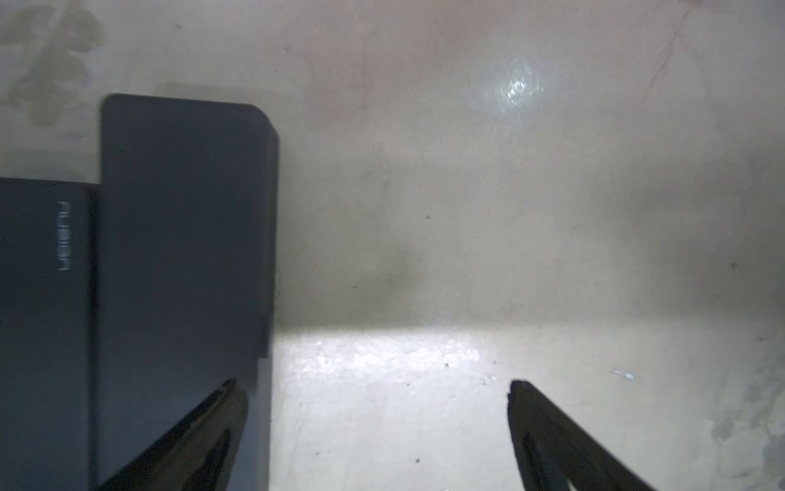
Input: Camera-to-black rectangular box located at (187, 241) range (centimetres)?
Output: Close to 11.5 cm.
